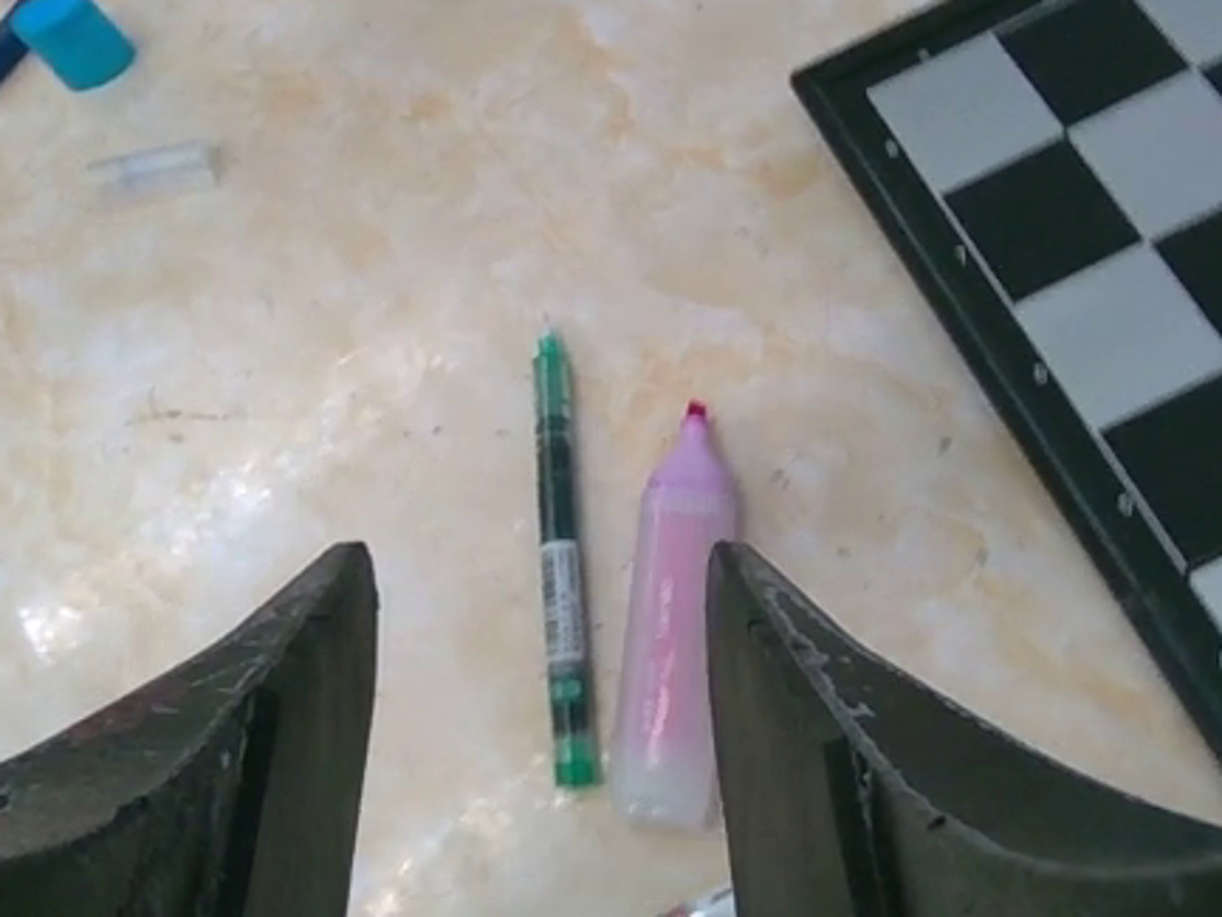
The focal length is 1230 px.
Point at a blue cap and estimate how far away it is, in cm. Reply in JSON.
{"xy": [60, 23], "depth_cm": 38.0}
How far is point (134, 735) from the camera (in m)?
0.09
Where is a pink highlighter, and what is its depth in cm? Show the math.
Location: (658, 771)
Opposite edges: (659, 822), (691, 403)
Size in pixels = √((691 − 659)² + (822 − 403)²) = 420 px
Actual size ≈ 10.2 cm
Depth = focal length × actual size ÷ size in pixels = 1230 × 10.2 ÷ 420 = 29.9 cm
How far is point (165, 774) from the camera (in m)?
0.08
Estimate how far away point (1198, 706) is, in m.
0.25
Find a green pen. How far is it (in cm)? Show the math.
Location: (551, 382)
Opposite edges: (544, 334), (577, 785)
Size in pixels = √((577 − 544)² + (785 − 334)²) = 452 px
Actual size ≈ 11.6 cm
Depth = focal length × actual size ÷ size in pixels = 1230 × 11.6 ÷ 452 = 31.6 cm
